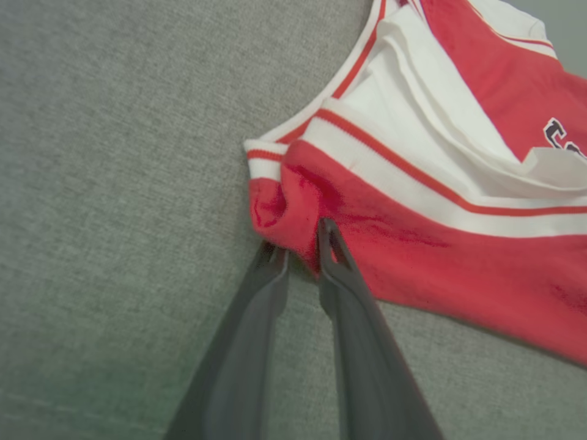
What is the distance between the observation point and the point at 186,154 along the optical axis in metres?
0.098

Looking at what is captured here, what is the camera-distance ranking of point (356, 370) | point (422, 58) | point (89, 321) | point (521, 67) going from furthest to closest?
point (521, 67)
point (422, 58)
point (89, 321)
point (356, 370)

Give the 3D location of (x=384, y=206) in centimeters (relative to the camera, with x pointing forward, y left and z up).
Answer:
(10.8, -3.3, 0.5)

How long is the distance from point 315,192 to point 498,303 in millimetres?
100

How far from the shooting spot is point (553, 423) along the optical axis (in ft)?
0.449

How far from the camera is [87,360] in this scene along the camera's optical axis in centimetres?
8.1

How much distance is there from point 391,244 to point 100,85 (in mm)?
115

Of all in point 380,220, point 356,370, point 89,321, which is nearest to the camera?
point 356,370

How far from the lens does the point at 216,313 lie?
3.68 inches

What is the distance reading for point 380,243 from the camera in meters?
0.114

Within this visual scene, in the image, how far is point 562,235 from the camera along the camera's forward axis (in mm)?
141

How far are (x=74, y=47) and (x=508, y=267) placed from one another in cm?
19.1

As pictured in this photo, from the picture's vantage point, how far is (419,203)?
11.2 cm

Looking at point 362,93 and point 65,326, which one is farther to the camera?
point 362,93

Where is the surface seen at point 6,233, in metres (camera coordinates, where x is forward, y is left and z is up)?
(0.078, 0.078, -0.004)

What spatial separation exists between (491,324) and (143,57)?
0.571 feet

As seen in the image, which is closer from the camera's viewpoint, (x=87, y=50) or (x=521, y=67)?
(x=87, y=50)

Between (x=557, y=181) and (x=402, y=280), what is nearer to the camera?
(x=402, y=280)

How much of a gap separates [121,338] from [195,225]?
0.038 metres

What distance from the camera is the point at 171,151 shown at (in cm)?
9.6

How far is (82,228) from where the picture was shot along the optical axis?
0.084m

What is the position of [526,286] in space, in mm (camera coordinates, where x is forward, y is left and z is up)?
(139, -111, -32)
